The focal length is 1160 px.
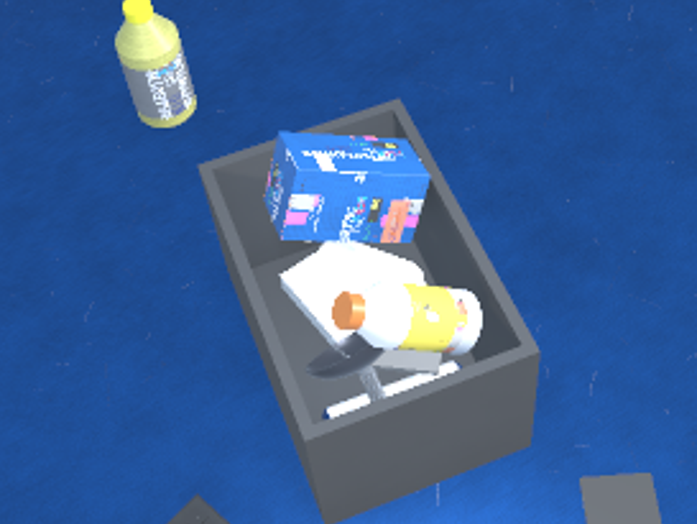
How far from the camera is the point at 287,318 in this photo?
1162 millimetres

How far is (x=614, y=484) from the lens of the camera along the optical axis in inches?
40.75

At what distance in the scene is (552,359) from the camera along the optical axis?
1.11m

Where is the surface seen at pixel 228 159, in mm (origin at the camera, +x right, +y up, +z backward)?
(-110, 94, -1067)

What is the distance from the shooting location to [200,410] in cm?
111.5

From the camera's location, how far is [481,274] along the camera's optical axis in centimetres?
98.0

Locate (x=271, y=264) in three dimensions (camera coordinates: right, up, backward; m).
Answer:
(-0.079, -0.002, -1.201)

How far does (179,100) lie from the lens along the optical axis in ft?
4.27

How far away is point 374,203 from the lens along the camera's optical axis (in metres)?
1.01

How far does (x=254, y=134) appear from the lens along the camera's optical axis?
1.31 metres

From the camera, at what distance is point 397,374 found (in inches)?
43.94

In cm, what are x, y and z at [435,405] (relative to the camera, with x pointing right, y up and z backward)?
(6.9, -11.4, -93.2)
